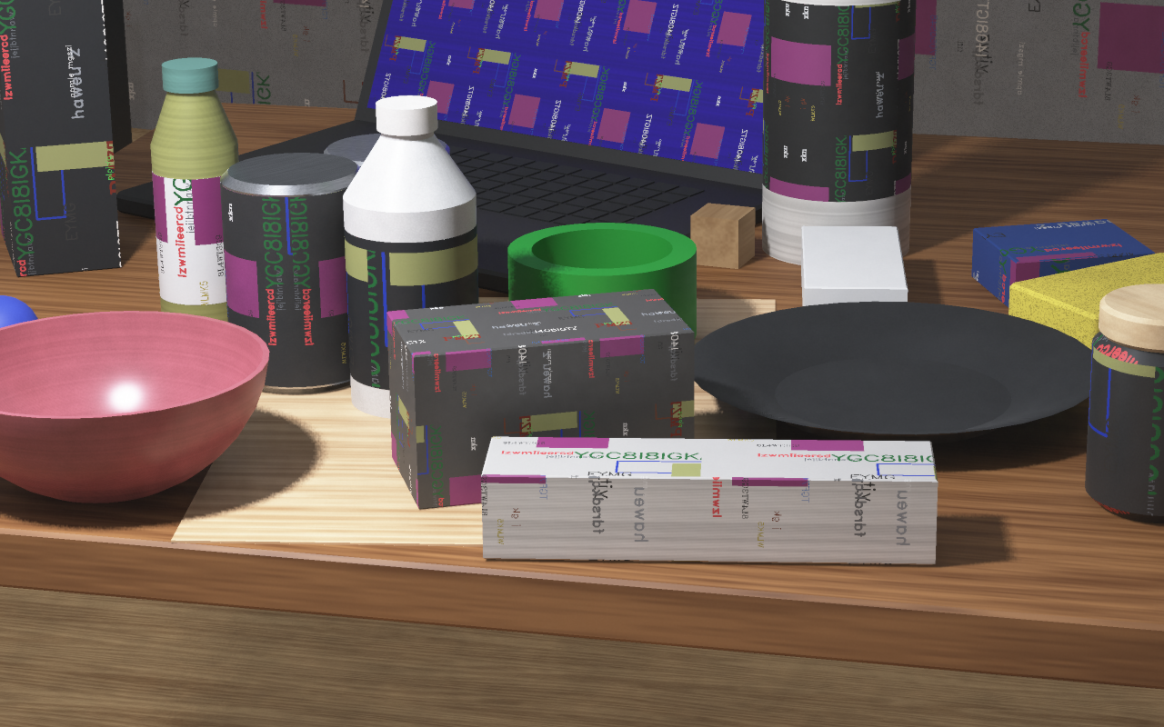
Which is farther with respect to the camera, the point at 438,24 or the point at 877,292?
the point at 438,24

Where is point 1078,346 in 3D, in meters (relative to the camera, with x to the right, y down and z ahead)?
(0.252, -0.009, 1.402)

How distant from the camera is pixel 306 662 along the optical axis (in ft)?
9.262

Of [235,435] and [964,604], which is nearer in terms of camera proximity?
[964,604]

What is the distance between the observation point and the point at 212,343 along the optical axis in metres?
1.341

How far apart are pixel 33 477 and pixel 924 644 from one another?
0.403m

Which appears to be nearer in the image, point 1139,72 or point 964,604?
point 964,604

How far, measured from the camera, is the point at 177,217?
1495mm

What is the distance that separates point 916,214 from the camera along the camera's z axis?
5.640 ft

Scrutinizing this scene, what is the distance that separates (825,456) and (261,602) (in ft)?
0.844

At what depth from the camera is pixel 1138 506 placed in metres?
1.226

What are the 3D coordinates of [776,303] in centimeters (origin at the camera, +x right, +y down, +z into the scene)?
(10.9, -3.3, 154.8)

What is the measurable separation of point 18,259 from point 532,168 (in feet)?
1.149

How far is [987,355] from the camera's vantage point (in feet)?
4.682

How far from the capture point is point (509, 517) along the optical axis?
1.192m

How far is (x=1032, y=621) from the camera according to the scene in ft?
3.739

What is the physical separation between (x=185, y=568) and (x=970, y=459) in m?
0.374
